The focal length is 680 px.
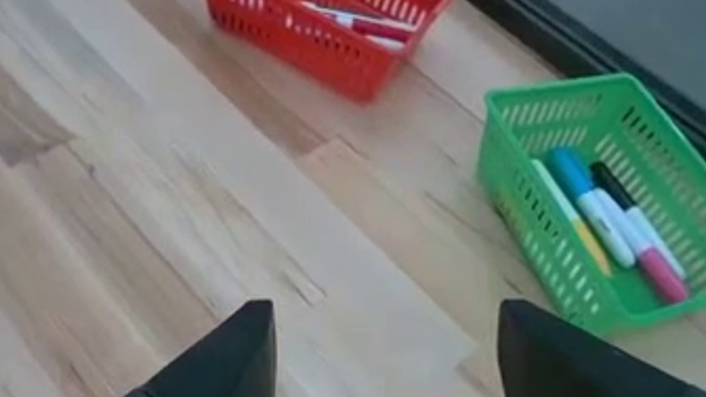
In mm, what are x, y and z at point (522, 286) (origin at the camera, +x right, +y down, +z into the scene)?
(94, 49, 386)

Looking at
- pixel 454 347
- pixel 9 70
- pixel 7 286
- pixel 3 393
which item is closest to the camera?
pixel 3 393

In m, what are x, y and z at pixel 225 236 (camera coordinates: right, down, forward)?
(-0.068, 0.020, 0.362)

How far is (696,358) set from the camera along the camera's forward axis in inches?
15.06

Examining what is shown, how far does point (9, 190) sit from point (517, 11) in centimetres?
37.4

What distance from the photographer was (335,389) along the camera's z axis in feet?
1.06

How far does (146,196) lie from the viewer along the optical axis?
36.7 centimetres

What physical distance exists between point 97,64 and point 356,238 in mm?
196

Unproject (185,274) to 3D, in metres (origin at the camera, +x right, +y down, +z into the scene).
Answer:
(-0.085, 0.039, 0.344)

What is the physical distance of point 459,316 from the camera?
36.5cm

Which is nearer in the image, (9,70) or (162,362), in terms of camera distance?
(162,362)

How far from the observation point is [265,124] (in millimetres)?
417

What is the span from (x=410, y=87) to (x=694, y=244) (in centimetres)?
19.9

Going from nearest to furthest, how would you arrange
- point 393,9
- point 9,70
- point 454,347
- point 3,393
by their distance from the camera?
point 3,393, point 454,347, point 9,70, point 393,9

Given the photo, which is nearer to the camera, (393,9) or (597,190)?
(597,190)

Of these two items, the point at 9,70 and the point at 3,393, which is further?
the point at 9,70

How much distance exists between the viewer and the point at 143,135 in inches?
15.44

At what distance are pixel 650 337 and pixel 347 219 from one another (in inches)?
7.10

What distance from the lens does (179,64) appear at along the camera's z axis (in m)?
0.43

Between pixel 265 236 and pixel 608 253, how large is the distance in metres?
0.20

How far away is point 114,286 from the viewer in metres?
0.33

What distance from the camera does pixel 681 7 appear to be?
2325 mm
